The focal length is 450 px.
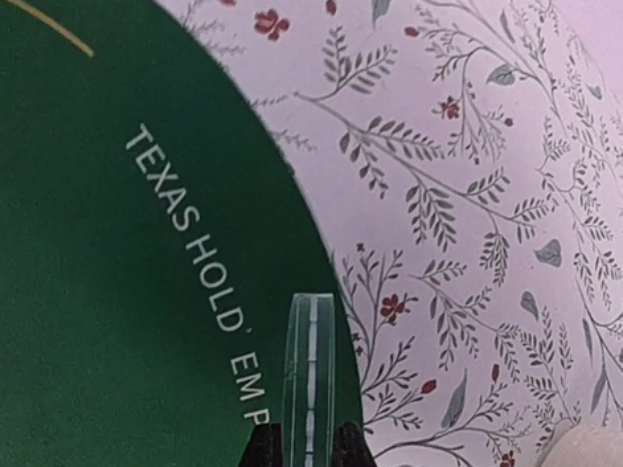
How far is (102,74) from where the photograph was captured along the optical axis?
0.506 feet

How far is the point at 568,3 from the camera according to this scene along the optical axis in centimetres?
29.7

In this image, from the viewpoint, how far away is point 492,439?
0.230 meters

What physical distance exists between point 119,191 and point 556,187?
263mm

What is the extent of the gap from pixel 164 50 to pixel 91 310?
10.5 cm

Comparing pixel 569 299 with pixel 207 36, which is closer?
pixel 207 36

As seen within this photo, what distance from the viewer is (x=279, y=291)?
0.179 meters

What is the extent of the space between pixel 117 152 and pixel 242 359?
0.092 m

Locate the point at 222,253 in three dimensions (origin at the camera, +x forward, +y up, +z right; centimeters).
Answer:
(17.0, -0.8, -3.4)

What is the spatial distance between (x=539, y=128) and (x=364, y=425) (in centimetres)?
21.6

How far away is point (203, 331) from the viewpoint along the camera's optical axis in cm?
16.4

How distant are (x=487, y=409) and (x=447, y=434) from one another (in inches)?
1.23

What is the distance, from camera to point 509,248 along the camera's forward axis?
0.245m

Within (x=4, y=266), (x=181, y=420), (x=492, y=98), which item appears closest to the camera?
(x=4, y=266)

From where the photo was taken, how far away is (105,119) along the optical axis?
15.4 centimetres

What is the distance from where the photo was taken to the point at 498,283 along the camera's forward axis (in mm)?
238

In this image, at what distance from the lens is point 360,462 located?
0.076 metres

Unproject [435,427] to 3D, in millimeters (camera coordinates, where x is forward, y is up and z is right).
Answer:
(211, -100, 64)

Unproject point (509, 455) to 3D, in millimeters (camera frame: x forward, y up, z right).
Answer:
(236, -137, 121)

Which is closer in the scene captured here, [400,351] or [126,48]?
[126,48]

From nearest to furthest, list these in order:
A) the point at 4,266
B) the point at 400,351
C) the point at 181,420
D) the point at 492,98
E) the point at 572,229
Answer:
1. the point at 4,266
2. the point at 181,420
3. the point at 400,351
4. the point at 492,98
5. the point at 572,229

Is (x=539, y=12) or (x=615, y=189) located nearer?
(x=539, y=12)

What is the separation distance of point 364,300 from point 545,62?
23.1cm
